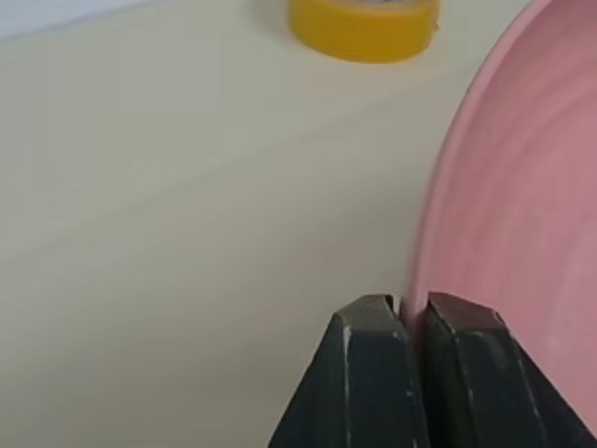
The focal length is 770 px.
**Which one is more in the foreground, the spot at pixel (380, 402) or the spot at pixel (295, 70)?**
spot at pixel (380, 402)

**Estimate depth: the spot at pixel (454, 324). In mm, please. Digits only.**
80

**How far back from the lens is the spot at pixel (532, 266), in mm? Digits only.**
128

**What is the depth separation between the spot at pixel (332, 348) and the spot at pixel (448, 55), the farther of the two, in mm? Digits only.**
440

